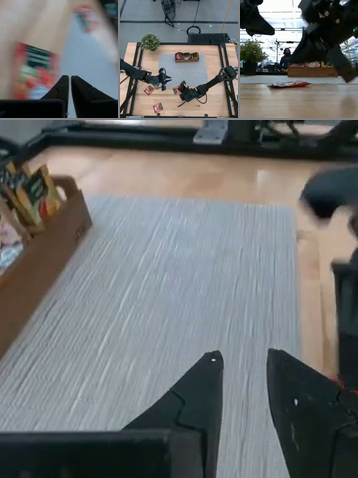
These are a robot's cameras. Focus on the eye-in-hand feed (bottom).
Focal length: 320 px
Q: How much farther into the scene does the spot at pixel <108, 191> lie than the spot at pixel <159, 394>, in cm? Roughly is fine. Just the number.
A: 24
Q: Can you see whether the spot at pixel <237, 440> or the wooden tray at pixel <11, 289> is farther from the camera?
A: wooden tray at pixel <11, 289>
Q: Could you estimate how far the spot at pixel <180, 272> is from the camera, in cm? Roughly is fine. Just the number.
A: 35
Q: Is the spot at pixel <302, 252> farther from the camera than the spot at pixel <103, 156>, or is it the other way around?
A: spot at pixel <103, 156>
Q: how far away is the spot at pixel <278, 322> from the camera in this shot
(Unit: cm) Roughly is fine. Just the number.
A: 29
